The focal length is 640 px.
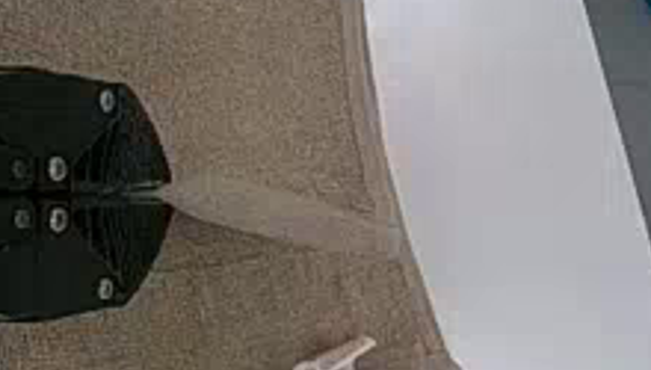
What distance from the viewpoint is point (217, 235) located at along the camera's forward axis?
0.27m

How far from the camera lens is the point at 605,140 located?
1.241 feet

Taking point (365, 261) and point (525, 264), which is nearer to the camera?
point (365, 261)

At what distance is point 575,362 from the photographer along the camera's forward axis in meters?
0.32

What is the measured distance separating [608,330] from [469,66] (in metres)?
0.16

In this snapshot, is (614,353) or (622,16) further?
(622,16)

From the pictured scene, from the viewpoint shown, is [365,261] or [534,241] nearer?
[365,261]

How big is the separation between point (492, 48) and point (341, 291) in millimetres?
175

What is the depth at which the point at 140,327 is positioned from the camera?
0.820 ft

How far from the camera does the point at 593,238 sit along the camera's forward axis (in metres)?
0.35

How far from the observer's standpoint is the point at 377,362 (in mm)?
278

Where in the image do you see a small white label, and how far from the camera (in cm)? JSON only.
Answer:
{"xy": [332, 362], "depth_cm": 26.7}

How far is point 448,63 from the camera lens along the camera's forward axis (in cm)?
35.0

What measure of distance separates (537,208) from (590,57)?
0.12 metres

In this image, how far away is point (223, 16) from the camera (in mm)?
304

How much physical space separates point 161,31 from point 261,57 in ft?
0.15

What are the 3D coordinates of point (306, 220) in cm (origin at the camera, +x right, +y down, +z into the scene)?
(-0.8, 1.6, 28.3)

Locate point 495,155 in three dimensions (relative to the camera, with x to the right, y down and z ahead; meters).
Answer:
(0.093, -0.016, 0.342)
